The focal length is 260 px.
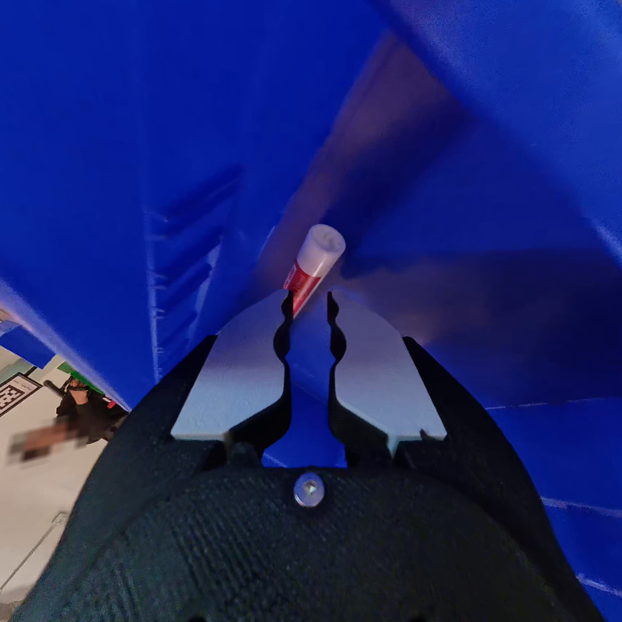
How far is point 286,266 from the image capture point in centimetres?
16.0

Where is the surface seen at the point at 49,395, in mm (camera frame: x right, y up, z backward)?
(-2783, -899, -2779)

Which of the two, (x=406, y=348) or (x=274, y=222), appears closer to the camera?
(x=406, y=348)

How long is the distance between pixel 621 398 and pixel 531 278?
8.7 cm

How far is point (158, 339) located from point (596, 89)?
14.2cm

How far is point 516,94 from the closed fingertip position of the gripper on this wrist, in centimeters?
11.3

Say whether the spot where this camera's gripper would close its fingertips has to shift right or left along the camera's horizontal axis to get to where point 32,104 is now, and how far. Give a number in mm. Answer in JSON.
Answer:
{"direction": "left", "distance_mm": 30}

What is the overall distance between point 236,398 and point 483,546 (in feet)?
0.193

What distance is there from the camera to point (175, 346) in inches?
5.69

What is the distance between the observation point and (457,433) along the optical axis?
64 mm

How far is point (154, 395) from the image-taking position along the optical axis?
73mm

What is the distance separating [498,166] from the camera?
8.4cm

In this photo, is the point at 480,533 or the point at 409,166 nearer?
the point at 480,533

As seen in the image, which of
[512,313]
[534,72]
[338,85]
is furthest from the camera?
[512,313]

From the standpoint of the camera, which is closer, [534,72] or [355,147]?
[534,72]

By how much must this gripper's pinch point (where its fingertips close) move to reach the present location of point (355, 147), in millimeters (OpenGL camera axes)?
(17, 52, 47)

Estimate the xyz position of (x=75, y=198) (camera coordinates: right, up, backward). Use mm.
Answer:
(-37, 18, -41)

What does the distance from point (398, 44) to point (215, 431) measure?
115mm

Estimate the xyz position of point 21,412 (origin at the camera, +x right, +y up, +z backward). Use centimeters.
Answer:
(-303.4, -106.3, -273.2)

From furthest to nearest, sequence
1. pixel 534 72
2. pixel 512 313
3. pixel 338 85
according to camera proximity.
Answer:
pixel 512 313 → pixel 338 85 → pixel 534 72

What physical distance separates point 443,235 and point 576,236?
0.041 m

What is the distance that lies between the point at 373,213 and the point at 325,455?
0.845 ft

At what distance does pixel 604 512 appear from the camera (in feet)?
0.365

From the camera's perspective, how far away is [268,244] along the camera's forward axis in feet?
0.499

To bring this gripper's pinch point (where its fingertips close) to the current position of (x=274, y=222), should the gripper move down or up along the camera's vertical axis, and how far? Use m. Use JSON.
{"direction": "up", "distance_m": 0.037}

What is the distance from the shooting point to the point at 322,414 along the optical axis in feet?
0.970

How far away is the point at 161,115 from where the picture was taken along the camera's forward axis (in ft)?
0.137
